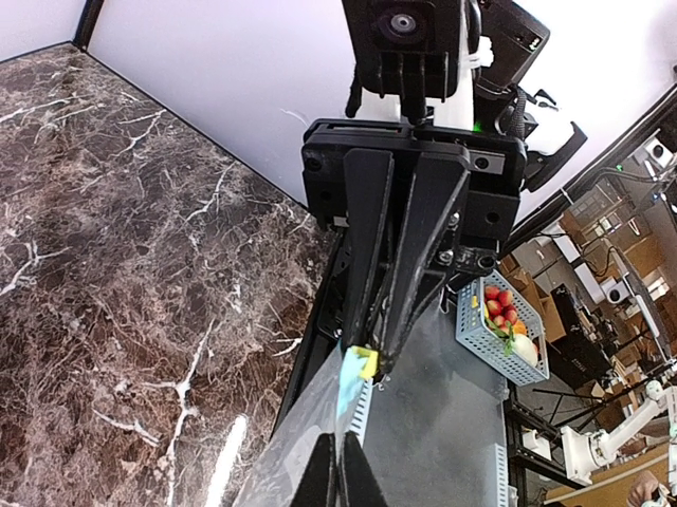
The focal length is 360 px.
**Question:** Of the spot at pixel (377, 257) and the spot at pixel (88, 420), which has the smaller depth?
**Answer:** The spot at pixel (377, 257).

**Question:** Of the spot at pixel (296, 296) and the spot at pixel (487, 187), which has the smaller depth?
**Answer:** The spot at pixel (487, 187).

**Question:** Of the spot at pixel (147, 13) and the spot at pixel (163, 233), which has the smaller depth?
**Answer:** The spot at pixel (163, 233).

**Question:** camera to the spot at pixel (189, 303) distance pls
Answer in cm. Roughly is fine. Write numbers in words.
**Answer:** Forty-one centimetres.

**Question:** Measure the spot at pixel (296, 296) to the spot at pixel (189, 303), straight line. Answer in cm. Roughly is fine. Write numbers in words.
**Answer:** Seventeen centimetres.

